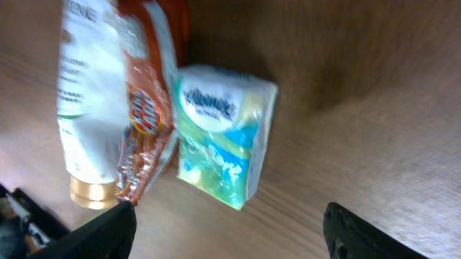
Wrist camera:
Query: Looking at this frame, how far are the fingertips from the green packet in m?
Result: 0.050
